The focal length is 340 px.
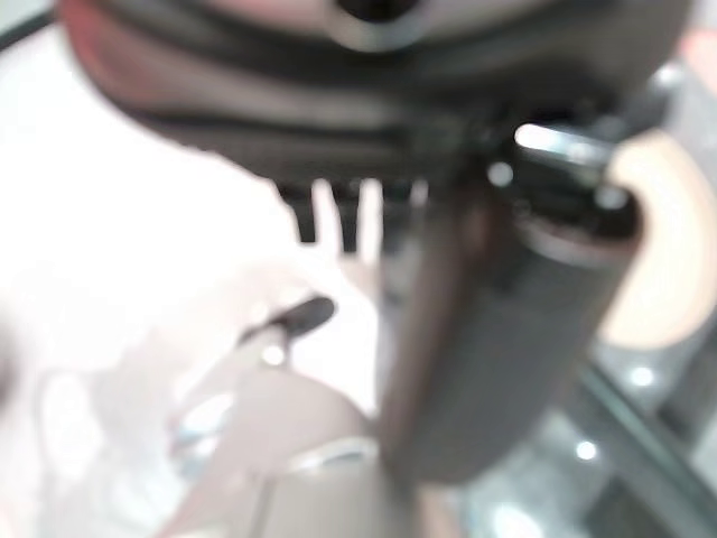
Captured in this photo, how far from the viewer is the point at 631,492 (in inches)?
10.87

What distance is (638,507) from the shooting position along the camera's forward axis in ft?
0.907

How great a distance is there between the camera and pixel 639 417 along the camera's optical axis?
0.934ft

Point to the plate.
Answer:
[654,247]

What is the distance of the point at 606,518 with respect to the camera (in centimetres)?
26.8

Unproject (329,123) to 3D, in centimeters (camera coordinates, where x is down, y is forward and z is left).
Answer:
(-2.1, 4.6, 0.6)

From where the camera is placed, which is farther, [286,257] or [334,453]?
[286,257]

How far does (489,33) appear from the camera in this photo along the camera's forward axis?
0.117 ft

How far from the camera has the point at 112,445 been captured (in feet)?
1.529

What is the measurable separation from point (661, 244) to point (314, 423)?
335 mm

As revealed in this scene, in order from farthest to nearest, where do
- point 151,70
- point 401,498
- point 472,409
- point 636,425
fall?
point 636,425 → point 401,498 → point 472,409 → point 151,70

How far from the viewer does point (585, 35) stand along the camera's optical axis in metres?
0.035

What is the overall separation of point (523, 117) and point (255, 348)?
0.349 metres

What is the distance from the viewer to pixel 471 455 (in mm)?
70

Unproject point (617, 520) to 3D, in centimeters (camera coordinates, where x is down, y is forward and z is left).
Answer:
(19.2, 27.1, -19.5)

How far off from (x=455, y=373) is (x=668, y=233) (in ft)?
1.166

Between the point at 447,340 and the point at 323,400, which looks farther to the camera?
the point at 323,400

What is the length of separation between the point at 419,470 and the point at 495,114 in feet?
0.245
